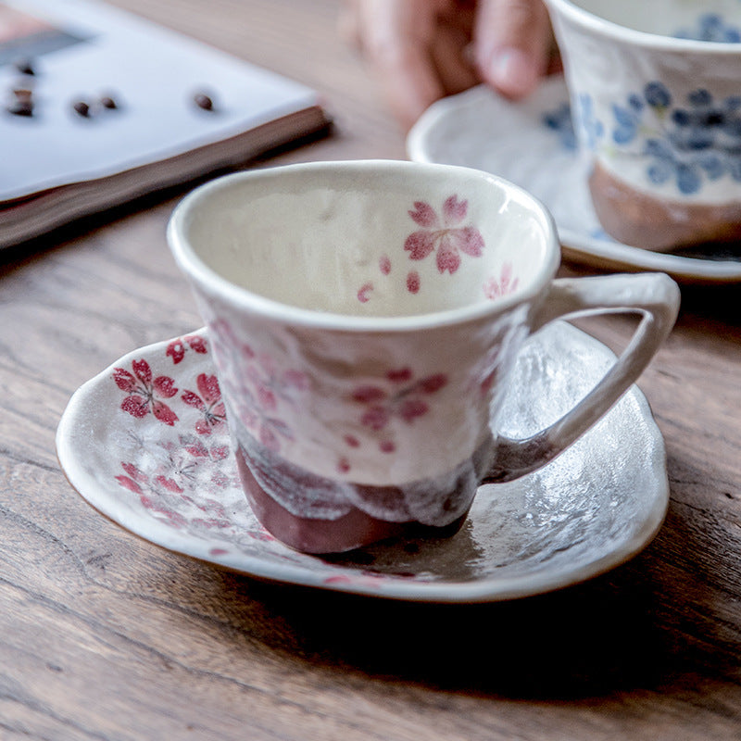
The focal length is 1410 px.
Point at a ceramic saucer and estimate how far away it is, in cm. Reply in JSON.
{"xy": [492, 555], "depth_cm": 33.9}
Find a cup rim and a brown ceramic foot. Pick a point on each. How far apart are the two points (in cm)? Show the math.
Cup rim: at (333, 318), depth ≈ 29.1 cm
Brown ceramic foot: at (353, 519), depth ≈ 32.7 cm
Gap in the image plane ≈ 4.5 cm
Depth gap = 32.7 − 29.1 = 3.6 cm
Total distance = √(gap in the image plane² + depth gap²) = √(4.5² + 3.6²) = 5.8 cm
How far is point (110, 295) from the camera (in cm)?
46.8
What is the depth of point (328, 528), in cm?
32.9
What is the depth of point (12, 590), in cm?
33.5
